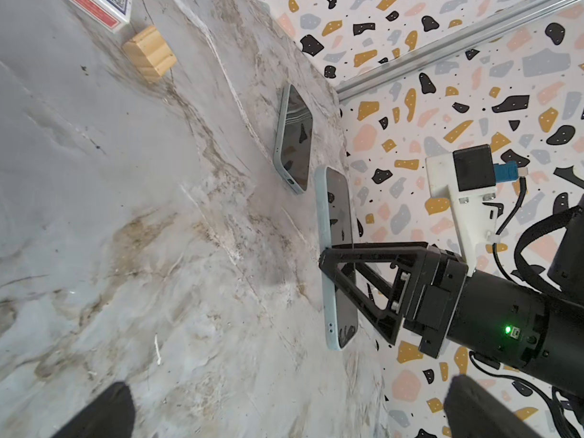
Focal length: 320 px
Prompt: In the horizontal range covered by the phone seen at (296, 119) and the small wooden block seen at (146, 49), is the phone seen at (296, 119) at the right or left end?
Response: right

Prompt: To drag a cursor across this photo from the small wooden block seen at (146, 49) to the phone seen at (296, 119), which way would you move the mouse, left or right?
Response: right

